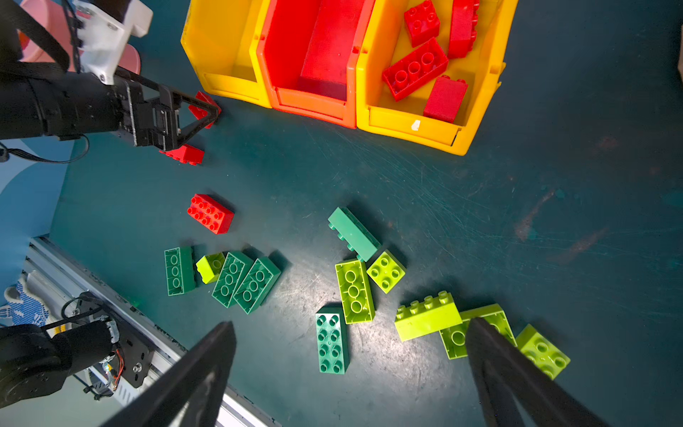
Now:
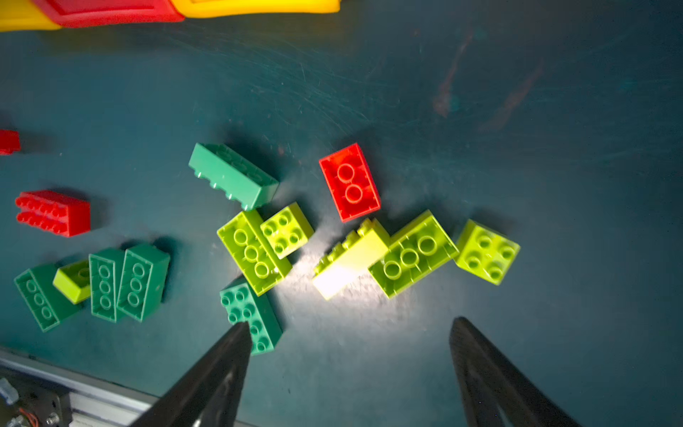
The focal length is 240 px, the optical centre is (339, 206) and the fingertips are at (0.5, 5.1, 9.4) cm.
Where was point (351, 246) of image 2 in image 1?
[433, 309]
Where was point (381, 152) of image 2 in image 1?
[466, 250]
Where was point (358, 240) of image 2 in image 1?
[440, 305]
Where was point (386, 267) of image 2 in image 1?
[453, 334]
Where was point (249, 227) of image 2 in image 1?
[360, 272]
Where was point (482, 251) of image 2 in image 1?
[538, 353]
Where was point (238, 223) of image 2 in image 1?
[351, 266]
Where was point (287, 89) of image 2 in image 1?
[406, 185]
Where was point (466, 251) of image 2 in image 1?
[524, 348]
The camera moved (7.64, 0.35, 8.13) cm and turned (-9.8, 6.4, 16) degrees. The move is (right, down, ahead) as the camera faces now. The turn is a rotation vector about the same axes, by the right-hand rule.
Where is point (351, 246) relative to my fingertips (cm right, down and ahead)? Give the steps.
Same point in image 1: (433, 309)
Lens distortion: small
Corrected for the turn = (433, 309) rotated by (9.8, -6.4, -16) degrees = (417, 238)
Shift in x = 417 − 351 = 66 px
Pixels from centre = 417 − 339 = 78 px
Depth = (focal length × move right − pixels from centre × move ahead) ÷ shift = (240 × 7.64 − 78 × 8.13) ÷ 66 = (1833.6 − 634.14) ÷ 66 = 1199.46 ÷ 66 = 18.2 cm
Right of the camera ≈ 1.0 cm
Down from the camera ≈ 2.8 cm
Offset = (right, down, depth) − fingertips = (1.0, 2.8, 18.2) − (0.5, 5.1, 9.4) = (0.5, -2.3, 8.8) cm
Between the fingers? no
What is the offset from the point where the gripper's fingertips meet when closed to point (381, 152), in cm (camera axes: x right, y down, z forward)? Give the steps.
Same point in image 1: (466, 250)
Lens distortion: small
Corrected for the turn = (466, 250) rotated by (9.8, -6.4, -16) degrees = (434, 177)
Shift in x = 434 − 381 = 53 px
Pixels from centre = 434 − 339 = 95 px
Depth = (focal length × move right − pixels from centre × move ahead) ÷ shift = (240 × 7.64 − 95 × 8.13) ÷ 53 = (1833.6 − 772.35) ÷ 53 = 1061.25 ÷ 53 = 20.0 cm
Right of the camera ≈ 3.5 cm
Down from the camera ≈ -4.2 cm
Offset = (right, down, depth) − fingertips = (3.5, -4.2, 20.0) − (0.5, 5.1, 9.4) = (3.0, -9.3, 10.6) cm
Between the fingers? no
